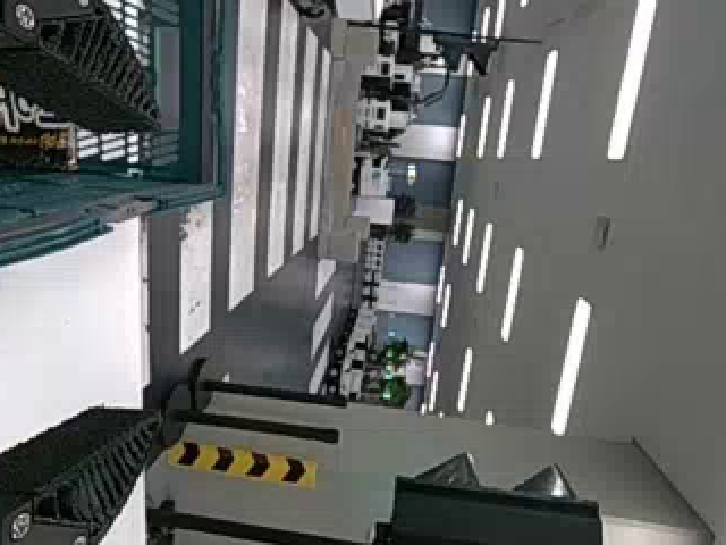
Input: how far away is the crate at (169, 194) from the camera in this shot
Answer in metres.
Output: 0.368 m
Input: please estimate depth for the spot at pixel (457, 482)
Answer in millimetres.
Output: 1841 mm
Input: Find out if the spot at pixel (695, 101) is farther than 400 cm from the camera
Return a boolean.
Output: false
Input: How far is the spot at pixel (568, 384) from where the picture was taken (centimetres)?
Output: 424.5 cm
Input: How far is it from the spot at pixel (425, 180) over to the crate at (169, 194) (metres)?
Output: 13.310 m
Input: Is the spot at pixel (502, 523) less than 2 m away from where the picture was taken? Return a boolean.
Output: true
